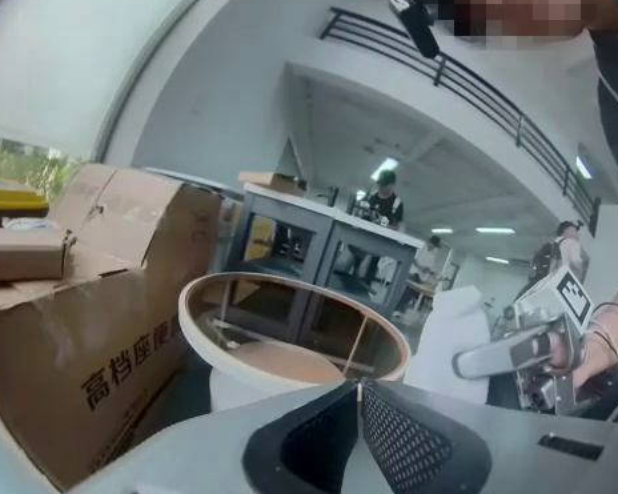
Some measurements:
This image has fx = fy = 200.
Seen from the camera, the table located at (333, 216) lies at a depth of 85 cm.
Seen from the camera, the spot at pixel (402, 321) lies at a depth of 306 cm.
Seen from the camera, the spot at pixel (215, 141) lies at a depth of 158 cm.
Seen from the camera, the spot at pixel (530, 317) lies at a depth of 13 cm.
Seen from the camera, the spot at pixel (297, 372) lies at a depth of 62 cm.
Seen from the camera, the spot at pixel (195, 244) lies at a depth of 64 cm.
